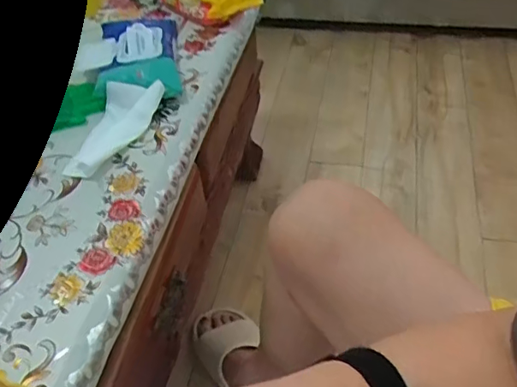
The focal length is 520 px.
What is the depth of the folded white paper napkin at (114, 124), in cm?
61.0
